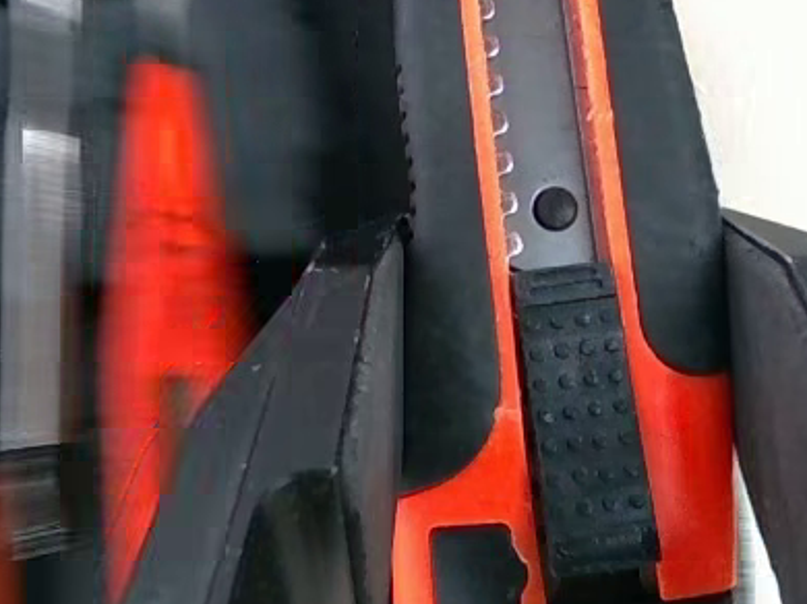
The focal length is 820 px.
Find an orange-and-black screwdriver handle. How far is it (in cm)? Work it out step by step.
Location: (557, 340)
Opposite edges: (410, 161), (708, 158)
Size in the image = sqrt((708 - 410)^2 + (161 - 158)^2) = 298 px
Physical size: about 3.5 cm
Depth = focal length * physical size / size in the image = 820 * 3.5 / 298 = 9.6 cm
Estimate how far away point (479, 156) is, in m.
0.096
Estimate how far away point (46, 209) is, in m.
0.122
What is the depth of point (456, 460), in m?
0.087
